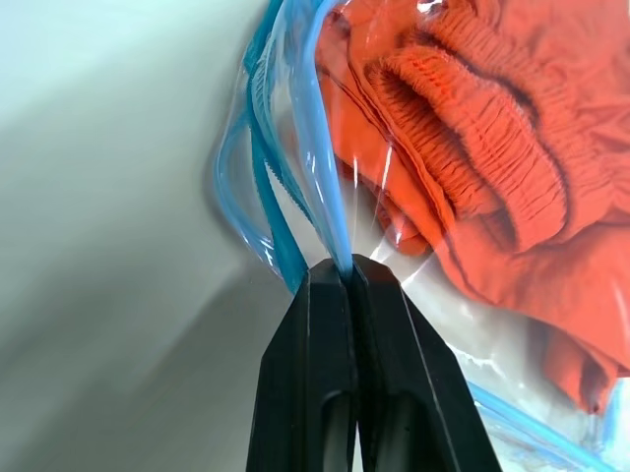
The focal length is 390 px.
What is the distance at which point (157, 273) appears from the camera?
111 millimetres

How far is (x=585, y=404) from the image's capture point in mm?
155

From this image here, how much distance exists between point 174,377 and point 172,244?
37 millimetres

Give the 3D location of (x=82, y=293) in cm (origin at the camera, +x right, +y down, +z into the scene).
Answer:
(-6.0, 1.5, 10.2)

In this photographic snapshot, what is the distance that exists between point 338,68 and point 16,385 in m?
0.12

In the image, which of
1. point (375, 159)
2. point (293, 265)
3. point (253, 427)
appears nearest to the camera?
point (253, 427)

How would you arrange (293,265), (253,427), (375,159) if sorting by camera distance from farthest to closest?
1. (375,159)
2. (293,265)
3. (253,427)

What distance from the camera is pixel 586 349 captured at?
14.9 cm

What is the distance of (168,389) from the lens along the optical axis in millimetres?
101

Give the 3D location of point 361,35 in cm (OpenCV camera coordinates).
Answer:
(1.7, -6.7, 12.9)

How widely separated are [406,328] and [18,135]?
0.12 m

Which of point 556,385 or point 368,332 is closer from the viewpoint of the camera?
point 368,332

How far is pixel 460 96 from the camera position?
0.422 ft

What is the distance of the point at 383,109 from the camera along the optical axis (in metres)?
0.13

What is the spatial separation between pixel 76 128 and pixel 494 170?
0.13 meters

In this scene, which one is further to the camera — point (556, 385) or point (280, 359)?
point (556, 385)

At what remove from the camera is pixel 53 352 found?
9.6 cm

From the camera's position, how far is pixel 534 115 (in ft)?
0.46

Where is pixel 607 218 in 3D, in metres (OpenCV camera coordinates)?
(0.114, -0.007, 0.147)

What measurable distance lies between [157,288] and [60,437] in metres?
0.04

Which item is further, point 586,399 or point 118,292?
point 586,399

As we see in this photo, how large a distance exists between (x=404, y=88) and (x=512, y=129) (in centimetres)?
4.1

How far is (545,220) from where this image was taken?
140 mm
